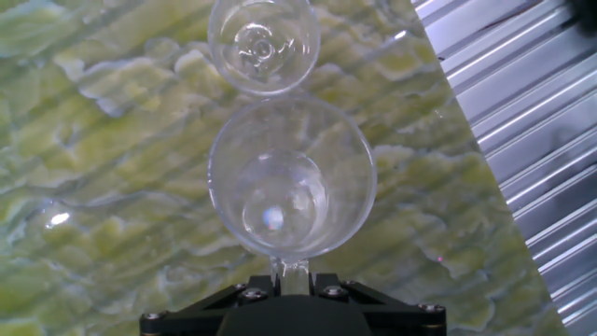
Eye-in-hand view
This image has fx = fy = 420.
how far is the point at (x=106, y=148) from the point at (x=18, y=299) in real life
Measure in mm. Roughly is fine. 186 mm
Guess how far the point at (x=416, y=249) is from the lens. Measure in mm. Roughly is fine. 479 mm
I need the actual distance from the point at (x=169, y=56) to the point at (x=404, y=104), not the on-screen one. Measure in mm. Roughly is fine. 246 mm
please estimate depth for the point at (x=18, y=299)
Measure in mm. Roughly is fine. 441 mm
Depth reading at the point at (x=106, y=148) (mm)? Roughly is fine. 425 mm
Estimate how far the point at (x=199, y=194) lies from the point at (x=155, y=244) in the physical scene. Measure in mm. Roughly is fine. 70 mm
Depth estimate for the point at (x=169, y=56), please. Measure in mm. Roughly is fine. 418 mm
